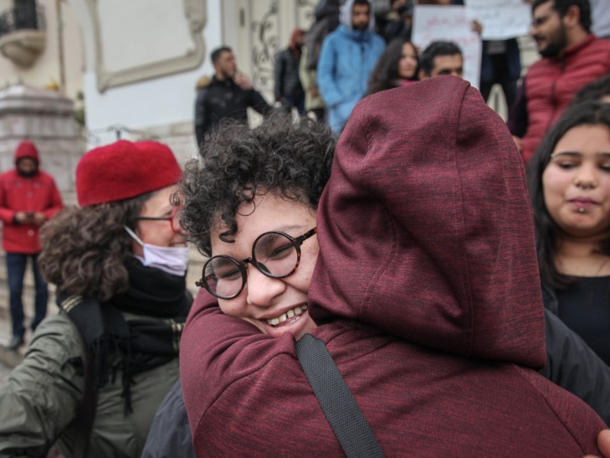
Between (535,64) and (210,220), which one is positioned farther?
(535,64)

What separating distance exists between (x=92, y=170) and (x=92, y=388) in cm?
88

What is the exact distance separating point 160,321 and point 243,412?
127 centimetres

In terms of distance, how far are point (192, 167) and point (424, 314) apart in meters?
0.83

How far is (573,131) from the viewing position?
1845mm

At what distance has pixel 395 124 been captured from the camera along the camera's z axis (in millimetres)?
769

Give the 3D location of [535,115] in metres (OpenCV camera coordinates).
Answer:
(1.34, -0.66, 3.18)

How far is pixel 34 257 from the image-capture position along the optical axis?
5.34m

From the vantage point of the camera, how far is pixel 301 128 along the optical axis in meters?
1.26

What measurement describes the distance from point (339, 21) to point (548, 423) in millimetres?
5200

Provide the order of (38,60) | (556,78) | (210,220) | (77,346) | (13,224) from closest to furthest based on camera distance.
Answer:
(210,220) < (77,346) < (556,78) < (13,224) < (38,60)

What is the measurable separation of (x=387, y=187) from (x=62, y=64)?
2115cm

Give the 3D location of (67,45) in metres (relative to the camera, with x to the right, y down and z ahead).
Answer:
(-8.65, -6.66, 18.71)

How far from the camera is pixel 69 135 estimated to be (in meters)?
9.51

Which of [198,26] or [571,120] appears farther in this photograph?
[198,26]

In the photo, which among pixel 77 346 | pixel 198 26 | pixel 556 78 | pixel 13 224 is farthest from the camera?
pixel 198 26

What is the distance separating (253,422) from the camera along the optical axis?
744 mm

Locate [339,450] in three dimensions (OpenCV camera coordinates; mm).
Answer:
(46, 301, 704)

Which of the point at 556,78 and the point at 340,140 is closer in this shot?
the point at 340,140

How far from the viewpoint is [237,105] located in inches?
232

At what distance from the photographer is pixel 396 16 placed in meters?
5.36

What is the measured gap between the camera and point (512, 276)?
0.76 metres

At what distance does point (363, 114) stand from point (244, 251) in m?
0.44
